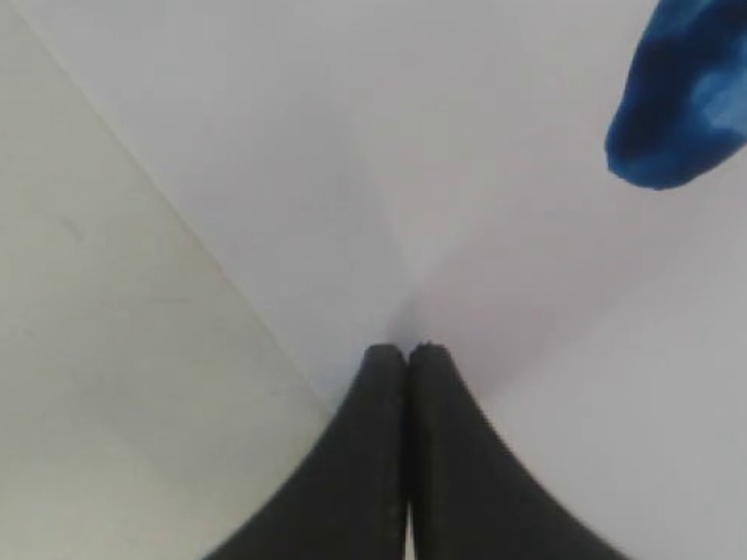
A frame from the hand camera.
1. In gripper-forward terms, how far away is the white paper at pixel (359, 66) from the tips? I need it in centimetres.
2.0 centimetres
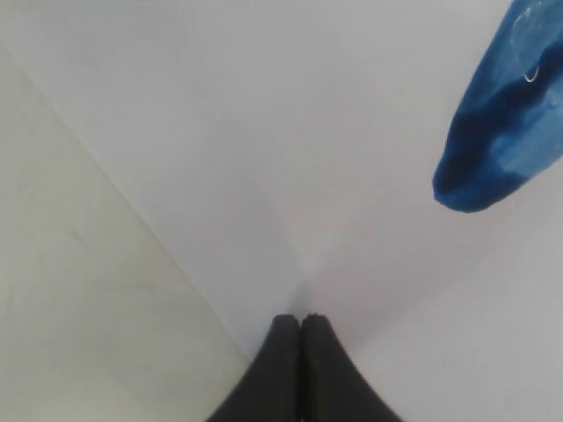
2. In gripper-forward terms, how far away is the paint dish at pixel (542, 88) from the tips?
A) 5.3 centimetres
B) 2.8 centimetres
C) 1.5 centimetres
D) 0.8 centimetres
A
